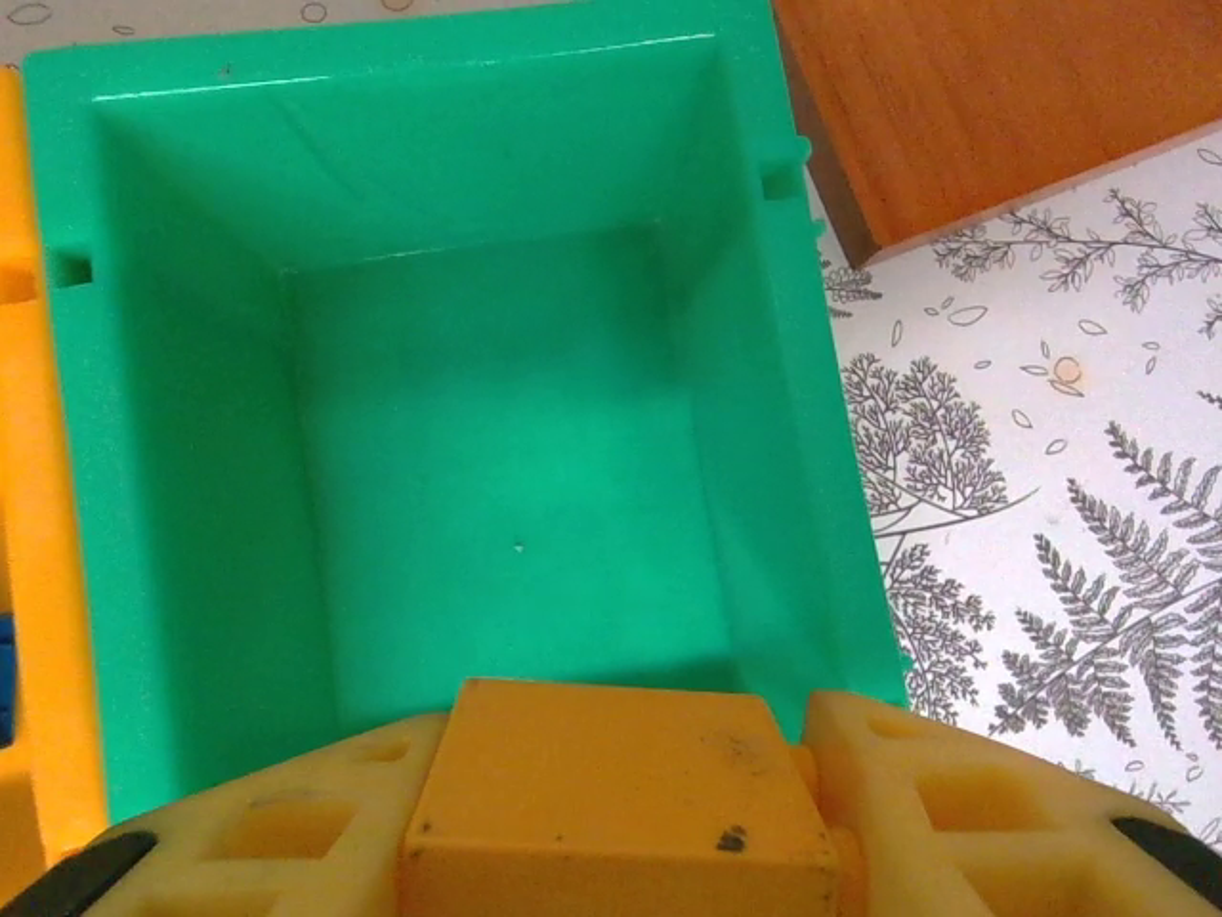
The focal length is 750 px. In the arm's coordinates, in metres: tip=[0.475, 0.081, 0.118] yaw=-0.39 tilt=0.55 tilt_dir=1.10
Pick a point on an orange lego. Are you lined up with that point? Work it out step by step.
Orange lego: at (611, 793)
Where the gripper would land: (626, 742)
Offset right in the image: about -0.003 m
Offset up in the image: about 0.002 m
Image right, in the arm's axes = (cos(yaw), sin(yaw)) = (cos(-0.39), sin(-0.39)) = (0.925, -0.380)
Image up, in the arm's axes = (-sin(yaw), cos(yaw)) = (0.380, 0.925)
Move = offset right * image right + offset up * image up = -0.003 * (0.925, -0.380) + 0.002 * (0.380, 0.925) = (-0.002, 0.003) m
New position = tip + move = (0.475, 0.081) + (-0.002, 0.003) = (0.473, 0.084) m
Length of the move = sqrt((-0.002)^2 + 0.003^2) = 0.004 m
Lined up (within 0.02 m)? 0.004 < 0.02, so yes
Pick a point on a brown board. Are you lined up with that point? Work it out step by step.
Brown board: at (993, 96)
Where the gripper would land: (626, 742)
Offset right in the image: about 0.102 m
Offset up in the image: about 0.138 m
Image right, in the arm's axes = (cos(yaw), sin(yaw)) = (cos(-0.39), sin(-0.39)) = (0.925, -0.380)
Image up, in the arm's axes = (-sin(yaw), cos(yaw)) = (0.380, 0.925)
Move = offset right * image right + offset up * image up = 0.102 * (0.925, -0.380) + 0.138 * (0.380, 0.925) = (0.147, 0.089) m
New position = tip + move = (0.475, 0.081) + (0.147, 0.089) = (0.622, 0.170) m
Length of the move = sqrt(0.147^2 + 0.089^2) = 0.172 m
Lined up (within 0.02 m)? 0.172 >= 0.02, so no
